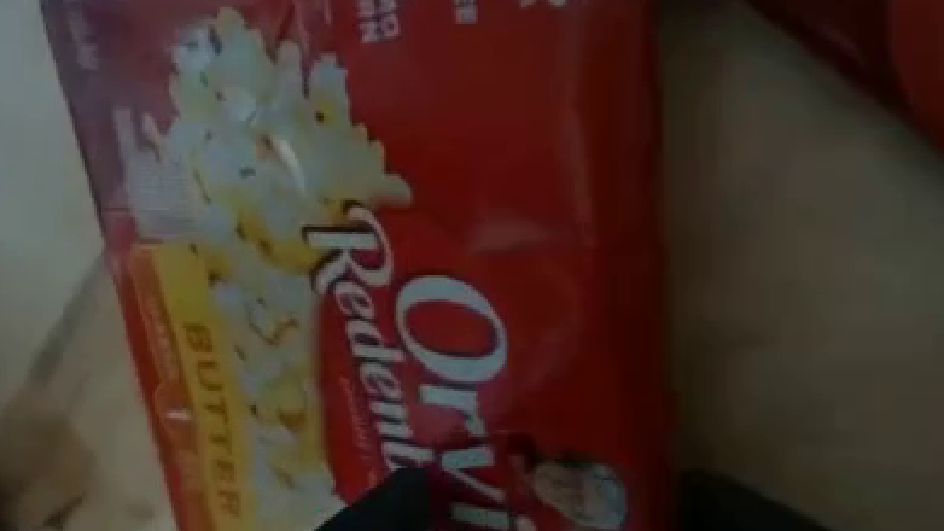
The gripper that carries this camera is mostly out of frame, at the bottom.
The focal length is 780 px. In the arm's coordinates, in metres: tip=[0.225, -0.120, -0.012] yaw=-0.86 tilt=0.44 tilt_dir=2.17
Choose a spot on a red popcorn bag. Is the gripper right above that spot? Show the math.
Red popcorn bag: at (360, 92)
Where the gripper would land: (565, 504)
Gap right in the image ≈ -0.022 m
Gap up in the image ≈ 0.054 m
Image right, in the arm's axes = (cos(yaw), sin(yaw)) = (cos(-0.86), sin(-0.86)) = (0.652, -0.758)
Image up, in the arm's axes = (-sin(yaw), cos(yaw)) = (0.758, 0.652)
Move = gap right × image right + gap up × image up = -0.022 × (0.652, -0.758) + 0.054 × (0.758, 0.652) = (0.027, 0.052) m
New position = tip + move = (0.225, -0.120) + (0.027, 0.052) = (0.252, -0.068) m
Length of the move = √(0.027² + 0.052²) = 0.059 m
Lined up (within 0.02 m)? 0.059 ≥ 0.02, so no
